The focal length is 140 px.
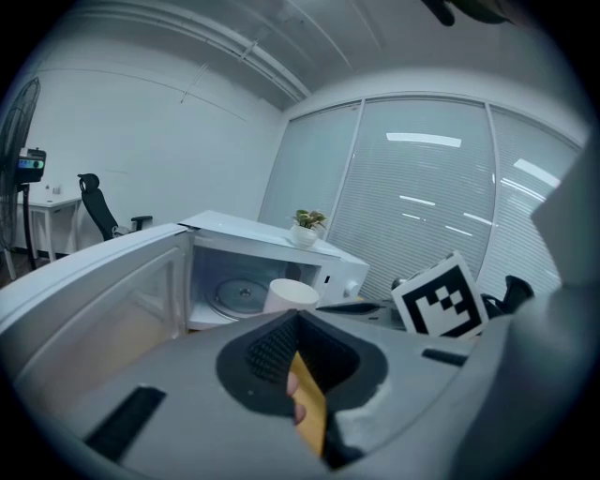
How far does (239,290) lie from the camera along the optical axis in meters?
0.41

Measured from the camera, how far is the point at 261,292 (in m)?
0.44

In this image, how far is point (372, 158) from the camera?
3.113ft

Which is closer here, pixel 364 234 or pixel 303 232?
pixel 303 232

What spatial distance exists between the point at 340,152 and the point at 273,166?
1037 mm

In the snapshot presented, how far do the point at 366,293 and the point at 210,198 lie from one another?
6.139 ft

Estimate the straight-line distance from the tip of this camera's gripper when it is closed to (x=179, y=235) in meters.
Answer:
0.19

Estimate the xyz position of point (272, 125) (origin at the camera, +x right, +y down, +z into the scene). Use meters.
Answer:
(-0.396, -1.695, 1.733)

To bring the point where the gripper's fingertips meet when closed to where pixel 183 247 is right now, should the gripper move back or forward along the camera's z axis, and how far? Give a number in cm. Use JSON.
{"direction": "forward", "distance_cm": 7.4}

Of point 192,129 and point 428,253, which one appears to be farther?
point 192,129

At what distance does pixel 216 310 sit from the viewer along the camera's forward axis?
29.5 cm

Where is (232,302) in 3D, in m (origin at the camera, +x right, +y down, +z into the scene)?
(-0.179, 0.170, 0.345)

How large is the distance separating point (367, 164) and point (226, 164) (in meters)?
1.56

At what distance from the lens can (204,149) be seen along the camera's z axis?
1295mm

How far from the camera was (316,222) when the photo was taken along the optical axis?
11.29 inches

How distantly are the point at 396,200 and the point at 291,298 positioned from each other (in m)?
0.99

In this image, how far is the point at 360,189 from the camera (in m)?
1.01

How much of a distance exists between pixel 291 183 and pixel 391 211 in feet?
3.60

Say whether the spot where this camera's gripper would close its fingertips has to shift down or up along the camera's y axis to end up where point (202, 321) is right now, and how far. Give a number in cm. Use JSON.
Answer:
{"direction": "down", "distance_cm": 12.5}

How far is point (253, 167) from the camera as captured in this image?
1740 millimetres

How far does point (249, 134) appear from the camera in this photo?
1578mm

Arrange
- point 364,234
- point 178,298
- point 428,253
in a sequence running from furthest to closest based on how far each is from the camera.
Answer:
1. point 364,234
2. point 428,253
3. point 178,298

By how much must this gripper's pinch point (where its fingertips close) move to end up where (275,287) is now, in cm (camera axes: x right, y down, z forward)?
(-4.5, 2.0, 9.9)

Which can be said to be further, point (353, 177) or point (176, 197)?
point (176, 197)

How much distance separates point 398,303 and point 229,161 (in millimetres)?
1999

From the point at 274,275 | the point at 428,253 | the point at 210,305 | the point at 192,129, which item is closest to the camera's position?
the point at 210,305

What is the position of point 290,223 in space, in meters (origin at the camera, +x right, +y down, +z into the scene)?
(-0.097, -0.174, 1.493)
